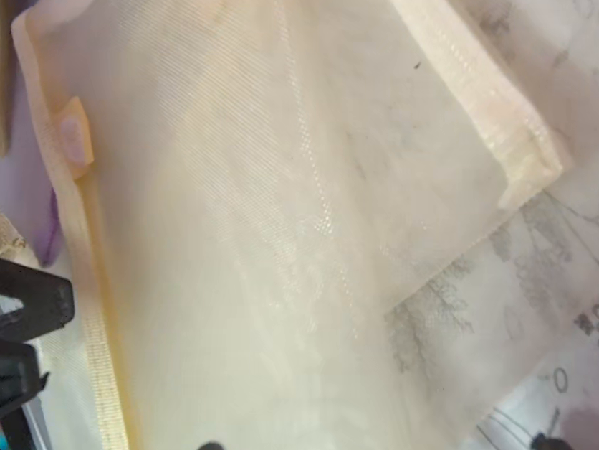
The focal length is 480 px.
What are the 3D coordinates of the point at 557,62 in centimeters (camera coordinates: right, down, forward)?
(5.0, -2.9, 8.4)

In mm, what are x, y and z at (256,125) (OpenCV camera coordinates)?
(-10, -25, 130)

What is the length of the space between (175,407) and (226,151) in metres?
0.090

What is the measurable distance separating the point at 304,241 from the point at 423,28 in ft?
0.187

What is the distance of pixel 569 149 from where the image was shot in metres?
0.085

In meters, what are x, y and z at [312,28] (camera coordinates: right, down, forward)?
(0.004, -0.044, 0.115)

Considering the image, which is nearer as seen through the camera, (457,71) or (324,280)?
(457,71)

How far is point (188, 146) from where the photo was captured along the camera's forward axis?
0.487ft

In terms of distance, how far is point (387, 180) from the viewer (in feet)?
0.361

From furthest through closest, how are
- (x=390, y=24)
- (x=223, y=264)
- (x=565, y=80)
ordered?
(x=223, y=264) > (x=390, y=24) > (x=565, y=80)

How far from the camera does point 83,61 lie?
175 mm

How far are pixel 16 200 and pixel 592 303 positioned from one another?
259 millimetres

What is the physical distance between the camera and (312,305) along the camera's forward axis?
12.8 centimetres

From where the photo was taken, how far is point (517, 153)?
0.289 ft

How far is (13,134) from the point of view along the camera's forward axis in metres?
0.255

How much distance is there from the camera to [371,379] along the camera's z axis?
0.395 feet

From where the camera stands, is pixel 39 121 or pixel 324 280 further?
pixel 39 121

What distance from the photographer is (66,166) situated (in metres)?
0.180

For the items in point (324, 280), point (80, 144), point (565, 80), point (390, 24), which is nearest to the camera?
point (565, 80)

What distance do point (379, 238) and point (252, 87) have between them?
50mm

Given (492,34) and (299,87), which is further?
(299,87)

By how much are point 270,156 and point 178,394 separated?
90 millimetres

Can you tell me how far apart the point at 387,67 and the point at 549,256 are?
0.052m
